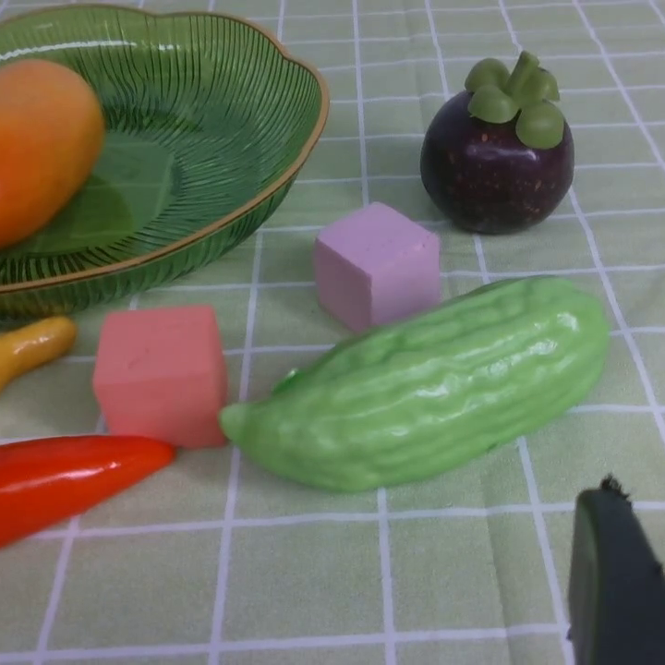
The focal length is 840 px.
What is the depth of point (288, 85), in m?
0.416
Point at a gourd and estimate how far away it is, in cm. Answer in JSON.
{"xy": [438, 386], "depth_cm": 24.7}
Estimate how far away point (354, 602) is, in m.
0.244
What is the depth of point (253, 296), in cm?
34.8
